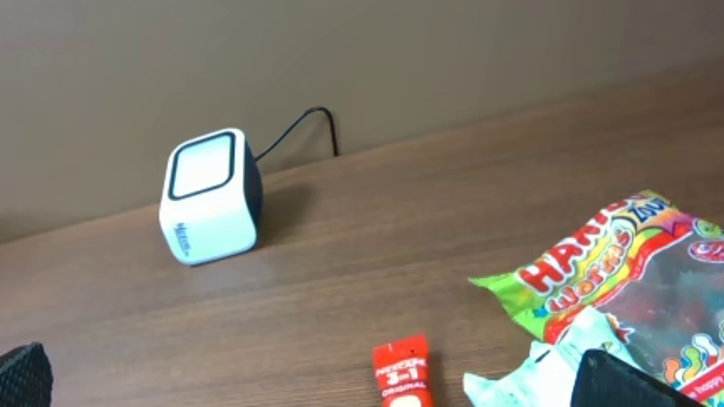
Q: Do I correct left or right to get aligned with the red packet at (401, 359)?
A: right
Q: How far away does the red packet sit from the point where this was shot?
A: 32.0 cm
